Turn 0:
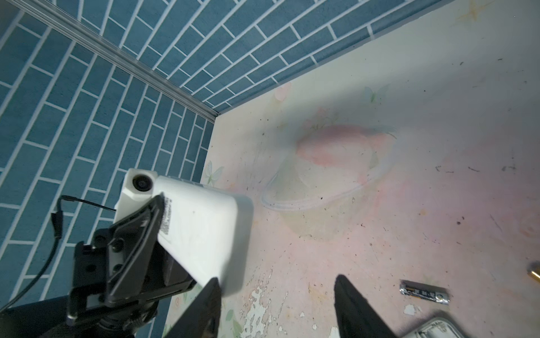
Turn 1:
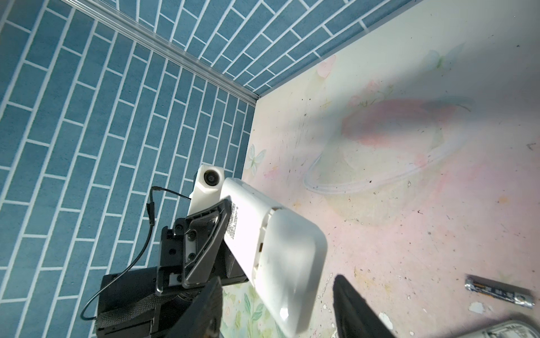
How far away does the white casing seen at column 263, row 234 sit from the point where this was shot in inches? Roughly 4.9 inches.
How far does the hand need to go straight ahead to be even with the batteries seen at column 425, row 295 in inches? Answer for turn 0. The batteries seen at column 425, row 295 is 2.7 inches ahead.
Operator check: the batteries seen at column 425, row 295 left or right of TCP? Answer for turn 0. Right, I think.
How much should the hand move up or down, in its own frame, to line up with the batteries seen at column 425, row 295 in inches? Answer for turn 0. I'd say 4.5 inches down.
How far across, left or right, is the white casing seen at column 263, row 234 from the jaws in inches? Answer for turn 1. It's 0.2 inches left.
